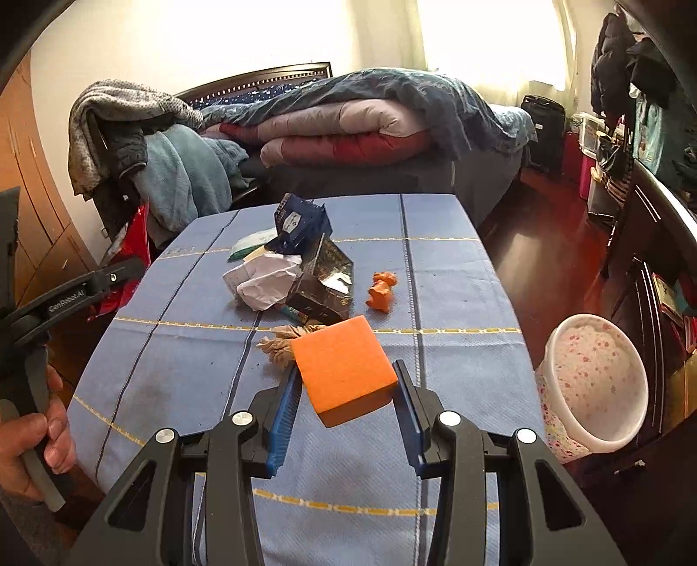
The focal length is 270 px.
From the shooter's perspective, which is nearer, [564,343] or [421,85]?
[564,343]

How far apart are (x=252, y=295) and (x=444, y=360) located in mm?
202

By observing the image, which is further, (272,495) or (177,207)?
(177,207)

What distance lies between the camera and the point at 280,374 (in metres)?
0.229

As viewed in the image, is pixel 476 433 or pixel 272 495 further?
pixel 272 495

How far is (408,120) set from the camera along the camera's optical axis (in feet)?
1.420

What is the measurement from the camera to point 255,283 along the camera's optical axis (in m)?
0.274

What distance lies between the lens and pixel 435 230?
360mm

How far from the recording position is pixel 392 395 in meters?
0.102

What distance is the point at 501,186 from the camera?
3.451ft

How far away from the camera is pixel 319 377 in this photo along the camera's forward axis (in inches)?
3.89

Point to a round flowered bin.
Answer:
(597,383)

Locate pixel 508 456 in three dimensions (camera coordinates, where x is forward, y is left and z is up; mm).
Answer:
(59, -49, -47)

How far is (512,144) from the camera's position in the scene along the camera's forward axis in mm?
905

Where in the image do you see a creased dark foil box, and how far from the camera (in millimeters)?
(320, 283), 246 millimeters

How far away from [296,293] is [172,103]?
2.711 ft

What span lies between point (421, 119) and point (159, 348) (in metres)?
0.604

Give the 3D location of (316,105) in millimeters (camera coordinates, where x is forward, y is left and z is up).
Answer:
(565, 74, 511)

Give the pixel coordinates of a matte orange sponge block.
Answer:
(344, 370)

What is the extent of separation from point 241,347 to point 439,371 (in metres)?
0.192
